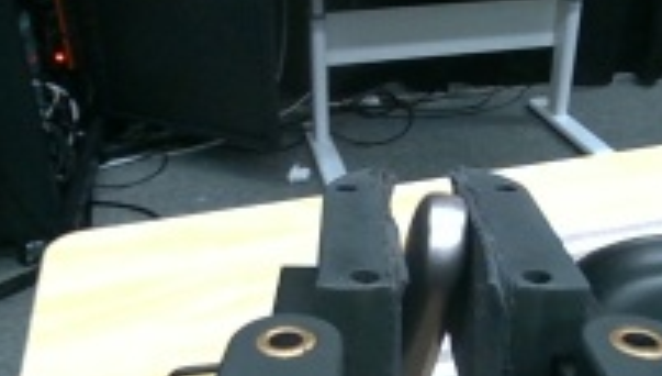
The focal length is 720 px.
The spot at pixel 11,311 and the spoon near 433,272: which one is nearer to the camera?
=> the spoon near 433,272
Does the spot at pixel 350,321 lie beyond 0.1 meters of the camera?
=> nope
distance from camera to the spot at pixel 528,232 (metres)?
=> 0.089 meters
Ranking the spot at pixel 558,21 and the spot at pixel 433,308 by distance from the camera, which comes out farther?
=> the spot at pixel 558,21
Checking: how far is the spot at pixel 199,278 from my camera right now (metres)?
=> 0.495 meters
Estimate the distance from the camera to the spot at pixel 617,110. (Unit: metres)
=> 2.214 meters
